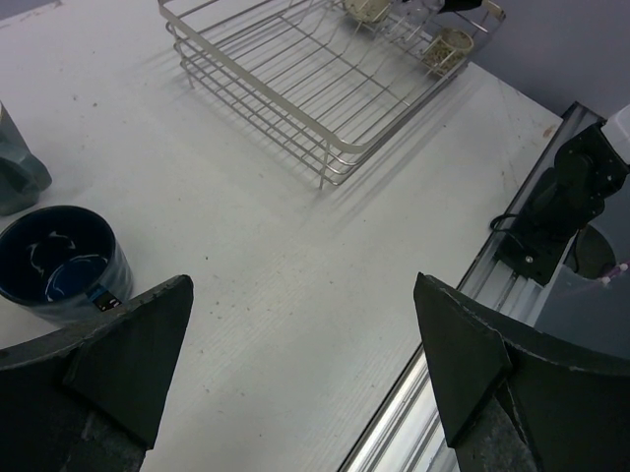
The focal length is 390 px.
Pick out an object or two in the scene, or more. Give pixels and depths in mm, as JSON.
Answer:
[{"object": "navy cup", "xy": [59, 260], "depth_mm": 356}]

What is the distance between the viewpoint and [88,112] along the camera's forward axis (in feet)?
1.56

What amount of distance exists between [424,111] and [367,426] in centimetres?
45.6

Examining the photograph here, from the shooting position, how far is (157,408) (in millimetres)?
123

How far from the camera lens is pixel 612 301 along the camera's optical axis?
0.48 meters

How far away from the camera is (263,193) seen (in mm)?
467

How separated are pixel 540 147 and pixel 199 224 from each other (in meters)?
0.53

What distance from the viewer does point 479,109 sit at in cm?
62.1

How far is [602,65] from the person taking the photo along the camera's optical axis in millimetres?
613

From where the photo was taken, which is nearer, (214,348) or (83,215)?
(83,215)

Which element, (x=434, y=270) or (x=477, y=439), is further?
(x=434, y=270)

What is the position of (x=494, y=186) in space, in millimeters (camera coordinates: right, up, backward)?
(248, 75, -545)

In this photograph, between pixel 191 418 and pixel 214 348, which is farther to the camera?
pixel 214 348

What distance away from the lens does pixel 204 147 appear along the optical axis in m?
0.48

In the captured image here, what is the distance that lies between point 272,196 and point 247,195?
29mm

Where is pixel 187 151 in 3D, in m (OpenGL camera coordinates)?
(-0.166, 0.108, -0.475)

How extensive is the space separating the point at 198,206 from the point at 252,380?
204mm

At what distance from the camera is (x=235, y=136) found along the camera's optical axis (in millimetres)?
500
